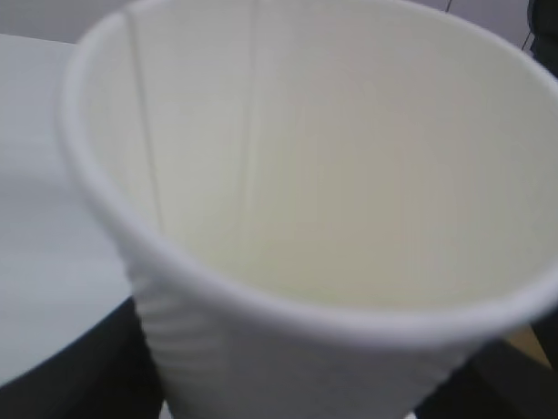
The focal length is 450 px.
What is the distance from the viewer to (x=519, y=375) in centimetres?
6.9

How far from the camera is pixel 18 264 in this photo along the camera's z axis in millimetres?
234

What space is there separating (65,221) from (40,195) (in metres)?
0.03

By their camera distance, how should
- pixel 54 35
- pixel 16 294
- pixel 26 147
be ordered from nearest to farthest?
1. pixel 16 294
2. pixel 26 147
3. pixel 54 35

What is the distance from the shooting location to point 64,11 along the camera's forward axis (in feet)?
1.85

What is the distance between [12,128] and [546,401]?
0.36 metres

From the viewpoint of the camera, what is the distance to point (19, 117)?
0.34 meters

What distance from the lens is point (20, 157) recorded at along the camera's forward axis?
30.2 centimetres

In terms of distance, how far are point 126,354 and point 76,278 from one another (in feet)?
0.57

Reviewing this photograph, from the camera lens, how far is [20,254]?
0.24 metres

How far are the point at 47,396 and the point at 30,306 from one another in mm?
176

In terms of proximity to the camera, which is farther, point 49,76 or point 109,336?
point 49,76

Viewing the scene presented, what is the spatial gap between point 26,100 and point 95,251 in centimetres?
18.5

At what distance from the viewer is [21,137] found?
0.32 meters

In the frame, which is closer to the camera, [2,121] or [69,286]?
[69,286]

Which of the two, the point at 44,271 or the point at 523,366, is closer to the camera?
the point at 523,366

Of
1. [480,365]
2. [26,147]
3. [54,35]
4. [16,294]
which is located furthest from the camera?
[54,35]

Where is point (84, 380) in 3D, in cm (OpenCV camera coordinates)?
(-2.9, 2.5, 6.7)

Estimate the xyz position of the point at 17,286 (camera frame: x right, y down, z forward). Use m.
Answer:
(-0.128, 0.038, 0.223)

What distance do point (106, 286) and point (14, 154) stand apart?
138 millimetres

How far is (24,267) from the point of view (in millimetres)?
233

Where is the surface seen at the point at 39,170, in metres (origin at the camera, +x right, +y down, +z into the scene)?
(-0.157, -0.026, 0.295)

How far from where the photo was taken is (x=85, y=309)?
0.22 meters
